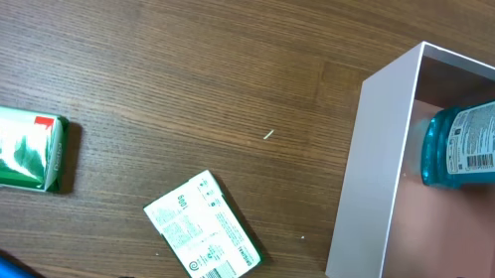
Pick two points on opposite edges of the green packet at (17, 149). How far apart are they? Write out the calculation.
Actual span: about 5.2 cm
Edges: (13, 185), (23, 111)
Span in the image = sqrt((23 - 13)^2 + (185 - 111)^2) = 75 px
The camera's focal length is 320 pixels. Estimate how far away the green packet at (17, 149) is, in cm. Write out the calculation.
Distance = focal length * actual span / span in the image = 320 * 5.2 / 75 = 22.2 cm
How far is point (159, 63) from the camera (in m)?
0.269
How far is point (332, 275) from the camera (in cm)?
28.6
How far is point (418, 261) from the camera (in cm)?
32.4
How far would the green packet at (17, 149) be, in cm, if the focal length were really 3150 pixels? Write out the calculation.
Distance = focal length * actual span / span in the image = 3150 * 5.2 / 75 = 218.4 cm
